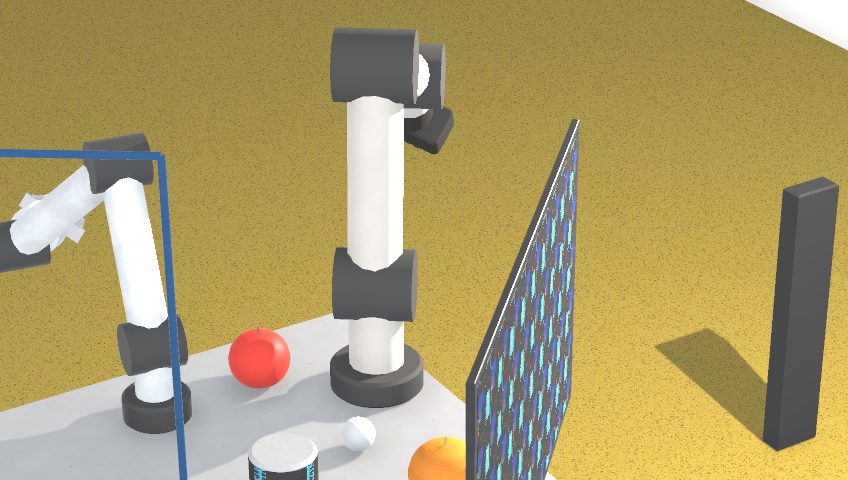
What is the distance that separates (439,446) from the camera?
7.478 feet

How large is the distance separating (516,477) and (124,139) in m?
0.70

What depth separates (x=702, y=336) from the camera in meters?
4.53

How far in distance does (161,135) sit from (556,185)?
11.603 ft

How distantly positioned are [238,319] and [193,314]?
0.344ft

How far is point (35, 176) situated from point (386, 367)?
9.671 feet

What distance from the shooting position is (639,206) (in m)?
5.10

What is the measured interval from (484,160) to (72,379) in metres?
1.41

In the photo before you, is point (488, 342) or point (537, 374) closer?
point (488, 342)

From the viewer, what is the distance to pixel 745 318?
4597 millimetres

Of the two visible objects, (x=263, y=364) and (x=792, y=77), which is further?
(x=792, y=77)

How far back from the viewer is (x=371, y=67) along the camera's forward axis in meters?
2.35

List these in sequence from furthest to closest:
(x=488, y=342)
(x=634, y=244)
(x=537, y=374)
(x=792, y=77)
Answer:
(x=792, y=77), (x=634, y=244), (x=537, y=374), (x=488, y=342)

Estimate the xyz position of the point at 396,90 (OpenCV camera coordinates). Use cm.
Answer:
(-3.1, -17.0, 236.3)

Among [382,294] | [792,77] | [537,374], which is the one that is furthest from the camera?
[792,77]

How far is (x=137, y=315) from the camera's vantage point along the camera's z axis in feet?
7.91

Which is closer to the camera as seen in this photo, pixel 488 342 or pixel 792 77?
pixel 488 342

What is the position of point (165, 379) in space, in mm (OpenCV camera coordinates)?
(-303, 163, 2436)

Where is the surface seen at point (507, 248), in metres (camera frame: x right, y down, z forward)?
(0.197, 0.020, 4.904)

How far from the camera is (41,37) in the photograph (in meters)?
6.12

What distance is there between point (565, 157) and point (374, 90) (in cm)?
34.0

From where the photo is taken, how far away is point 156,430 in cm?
244.1

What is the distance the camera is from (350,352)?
2.51m
